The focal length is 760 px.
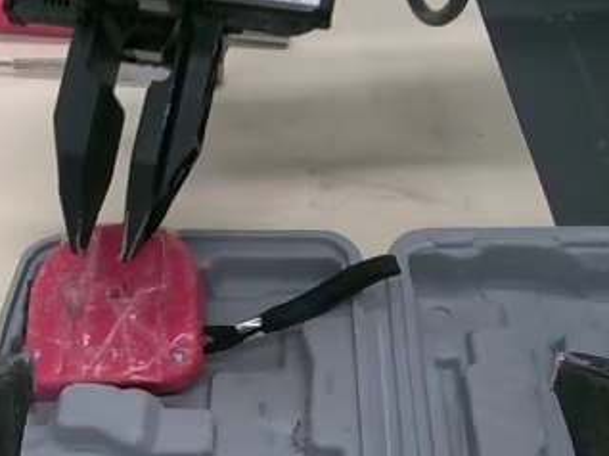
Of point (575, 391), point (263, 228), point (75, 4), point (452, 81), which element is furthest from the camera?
point (452, 81)

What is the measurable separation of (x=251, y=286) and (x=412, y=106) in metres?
0.131

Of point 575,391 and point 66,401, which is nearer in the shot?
point 575,391

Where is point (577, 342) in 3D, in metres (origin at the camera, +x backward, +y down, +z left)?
(-0.248, 0.037, -0.087)

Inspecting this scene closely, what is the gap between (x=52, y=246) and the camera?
0.883 feet

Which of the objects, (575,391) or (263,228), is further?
(263,228)

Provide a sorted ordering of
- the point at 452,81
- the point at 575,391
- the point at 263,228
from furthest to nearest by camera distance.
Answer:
the point at 452,81
the point at 263,228
the point at 575,391

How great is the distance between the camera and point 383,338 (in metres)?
0.233

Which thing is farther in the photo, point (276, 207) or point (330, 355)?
point (276, 207)

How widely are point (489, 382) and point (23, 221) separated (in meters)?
0.193

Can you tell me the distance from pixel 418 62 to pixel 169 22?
180 mm

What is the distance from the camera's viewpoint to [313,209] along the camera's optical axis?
0.997ft

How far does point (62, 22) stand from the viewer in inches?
9.14

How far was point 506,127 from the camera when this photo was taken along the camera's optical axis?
1.106 ft

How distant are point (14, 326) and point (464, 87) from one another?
22.6 cm

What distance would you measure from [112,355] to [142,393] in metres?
0.016

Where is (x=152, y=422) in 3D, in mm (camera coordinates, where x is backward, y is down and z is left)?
(-217, 58, 45)

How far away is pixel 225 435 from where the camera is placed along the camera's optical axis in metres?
0.221

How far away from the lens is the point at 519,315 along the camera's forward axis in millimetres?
256

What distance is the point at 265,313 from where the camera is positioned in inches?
9.55

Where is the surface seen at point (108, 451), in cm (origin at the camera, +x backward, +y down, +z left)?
(-21.3, 6.6, 5.7)

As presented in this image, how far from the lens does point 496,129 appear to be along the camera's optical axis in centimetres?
33.6

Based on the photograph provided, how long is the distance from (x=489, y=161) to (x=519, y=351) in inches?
4.38
